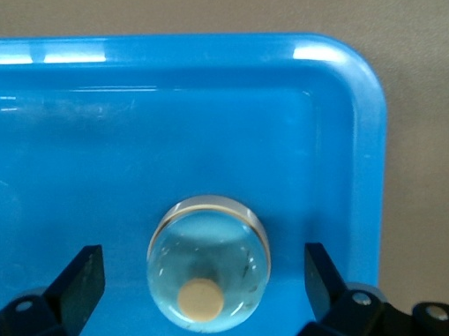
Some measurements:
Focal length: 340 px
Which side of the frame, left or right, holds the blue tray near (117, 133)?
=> Left.
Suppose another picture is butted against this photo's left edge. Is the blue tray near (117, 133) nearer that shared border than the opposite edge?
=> Yes.
